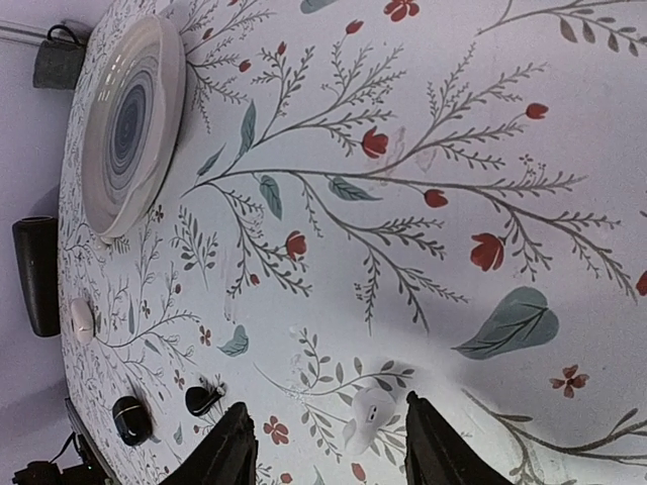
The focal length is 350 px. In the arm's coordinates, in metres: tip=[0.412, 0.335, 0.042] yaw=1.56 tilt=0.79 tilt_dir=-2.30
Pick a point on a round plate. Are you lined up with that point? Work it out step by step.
Round plate: at (135, 110)
Spot straight below the gripper: (381, 383)
Gap right in the picture ≈ -0.198 m
Gap up in the picture ≈ 0.166 m
Picture right, in the arm's axes = (cos(yaw), sin(yaw)) = (cos(1.56), sin(1.56)) = (0.011, 1.000)
Picture up, in the arm's axes = (-sin(yaw), cos(yaw)) = (-1.000, 0.011)
Move = gap right · picture right + gap up · picture up = -0.198 · (0.011, 1.000) + 0.166 · (-1.000, 0.011) = (-0.168, -0.196) m
New position = tip + move = (0.412, 0.335) + (-0.168, -0.196) = (0.244, 0.139) m
Length of the move = √((-0.168)² + (-0.196)²) = 0.258 m
Lined up (within 0.02 m)? 0.258 ≥ 0.02, so no
